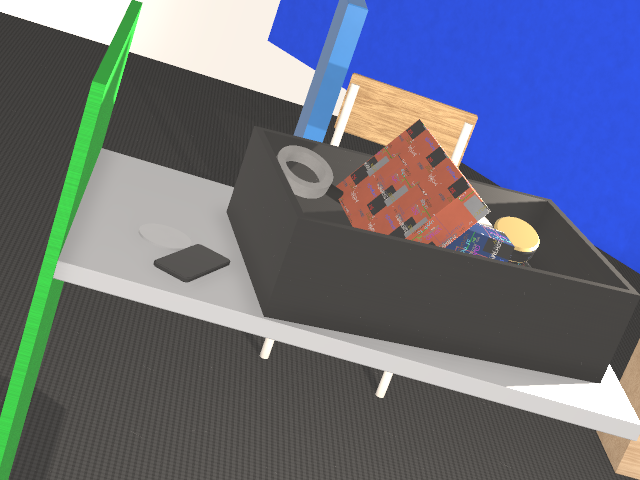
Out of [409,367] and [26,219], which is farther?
[26,219]

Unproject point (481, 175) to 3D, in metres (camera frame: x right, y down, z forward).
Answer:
(0.840, -0.336, 6.687)

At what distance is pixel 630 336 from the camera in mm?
5213

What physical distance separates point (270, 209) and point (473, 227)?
1.100 feet

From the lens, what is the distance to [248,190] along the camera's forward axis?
2.205 meters

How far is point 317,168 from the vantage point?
2242 mm

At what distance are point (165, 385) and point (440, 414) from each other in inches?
35.94

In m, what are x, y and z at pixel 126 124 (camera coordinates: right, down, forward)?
(-0.840, -0.502, 5.582)

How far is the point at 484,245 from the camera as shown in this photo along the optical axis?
2088mm

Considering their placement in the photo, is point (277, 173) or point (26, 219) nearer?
point (277, 173)

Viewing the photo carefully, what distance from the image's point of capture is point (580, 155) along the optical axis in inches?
246.26

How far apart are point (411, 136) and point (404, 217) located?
0.225 meters

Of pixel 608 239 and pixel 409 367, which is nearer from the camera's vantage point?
pixel 409 367

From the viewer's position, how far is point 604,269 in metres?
2.191

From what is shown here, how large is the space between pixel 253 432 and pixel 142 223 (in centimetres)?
151.3

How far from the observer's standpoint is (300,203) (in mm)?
2327

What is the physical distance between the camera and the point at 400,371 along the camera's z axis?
78.70 inches
